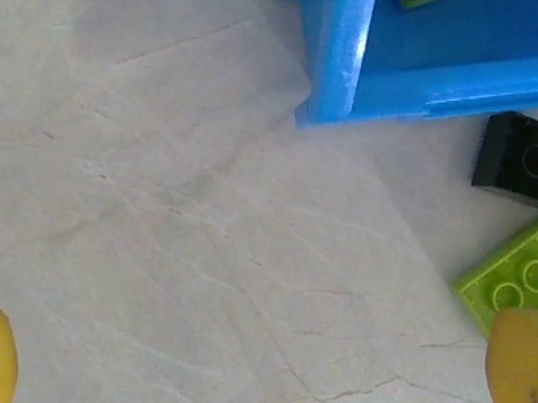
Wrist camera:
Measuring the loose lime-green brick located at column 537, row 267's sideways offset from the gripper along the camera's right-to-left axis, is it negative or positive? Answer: negative
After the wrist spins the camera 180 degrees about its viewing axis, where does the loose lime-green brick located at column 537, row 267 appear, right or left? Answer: left
